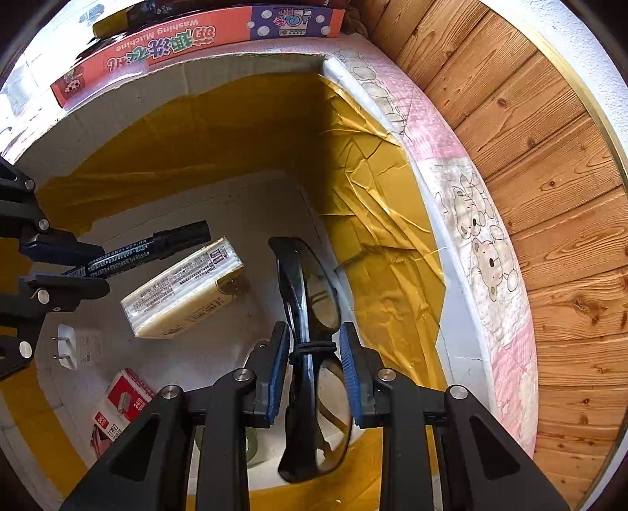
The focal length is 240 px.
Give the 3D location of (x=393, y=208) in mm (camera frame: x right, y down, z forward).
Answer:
(33, -24, 93)

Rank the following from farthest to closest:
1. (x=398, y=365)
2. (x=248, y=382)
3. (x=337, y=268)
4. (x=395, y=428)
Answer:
(x=337, y=268)
(x=398, y=365)
(x=248, y=382)
(x=395, y=428)

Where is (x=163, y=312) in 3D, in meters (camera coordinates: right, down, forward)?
(-0.078, 0.024, 0.106)

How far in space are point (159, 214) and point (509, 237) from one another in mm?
425

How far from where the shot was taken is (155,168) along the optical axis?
120 millimetres

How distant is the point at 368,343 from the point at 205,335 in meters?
0.116

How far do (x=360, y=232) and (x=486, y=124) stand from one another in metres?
0.303

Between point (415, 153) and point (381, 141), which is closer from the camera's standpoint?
point (381, 141)

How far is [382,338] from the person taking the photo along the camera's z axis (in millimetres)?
137

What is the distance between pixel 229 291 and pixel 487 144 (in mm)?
367

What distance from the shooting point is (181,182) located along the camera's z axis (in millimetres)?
146

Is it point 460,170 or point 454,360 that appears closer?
point 454,360

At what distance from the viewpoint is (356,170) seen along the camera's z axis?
0.350 feet

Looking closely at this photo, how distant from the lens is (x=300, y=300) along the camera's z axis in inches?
5.07

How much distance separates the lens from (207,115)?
4.02 inches

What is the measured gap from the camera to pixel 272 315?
171 millimetres

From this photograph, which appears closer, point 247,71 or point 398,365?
point 247,71

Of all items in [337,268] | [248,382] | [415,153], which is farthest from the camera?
[415,153]

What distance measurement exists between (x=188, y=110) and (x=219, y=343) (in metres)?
0.151

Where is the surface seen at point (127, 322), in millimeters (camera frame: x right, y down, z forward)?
(-145, 44, 143)

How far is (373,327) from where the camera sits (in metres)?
0.145

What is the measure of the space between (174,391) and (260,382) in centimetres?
3.1

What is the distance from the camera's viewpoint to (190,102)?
8.9 centimetres
